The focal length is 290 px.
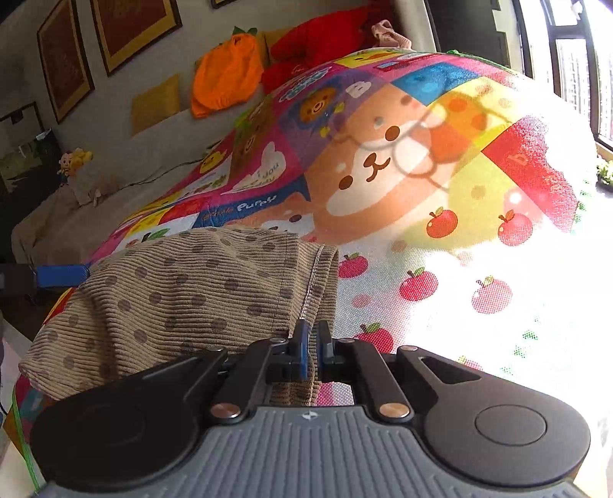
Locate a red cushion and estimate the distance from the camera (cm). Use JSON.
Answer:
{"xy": [318, 41], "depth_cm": 74.0}

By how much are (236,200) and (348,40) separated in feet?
2.292

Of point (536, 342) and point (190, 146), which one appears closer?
point (536, 342)

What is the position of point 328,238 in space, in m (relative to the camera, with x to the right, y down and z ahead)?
(0.019, -0.022, 0.296)

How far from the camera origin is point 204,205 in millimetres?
478

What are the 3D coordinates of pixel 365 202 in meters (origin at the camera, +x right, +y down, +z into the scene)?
(0.061, -0.064, 0.309)

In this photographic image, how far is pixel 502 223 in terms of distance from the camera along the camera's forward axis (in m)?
0.185

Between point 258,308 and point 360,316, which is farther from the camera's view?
point 360,316

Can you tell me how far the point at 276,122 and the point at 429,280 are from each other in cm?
47.7

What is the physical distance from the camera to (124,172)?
1.418 meters

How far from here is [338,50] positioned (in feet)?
2.358

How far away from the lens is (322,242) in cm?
29.4

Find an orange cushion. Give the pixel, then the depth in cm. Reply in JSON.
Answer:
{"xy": [226, 72], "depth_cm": 101.4}

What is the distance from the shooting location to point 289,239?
0.198m

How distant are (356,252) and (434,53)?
396 mm

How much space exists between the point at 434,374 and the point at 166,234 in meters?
0.453

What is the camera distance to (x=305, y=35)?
0.767 meters

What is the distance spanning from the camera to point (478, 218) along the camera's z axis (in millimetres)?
202

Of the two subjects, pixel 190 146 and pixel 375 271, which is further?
pixel 190 146

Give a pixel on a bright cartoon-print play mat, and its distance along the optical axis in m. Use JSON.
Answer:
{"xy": [441, 160], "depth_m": 0.251}
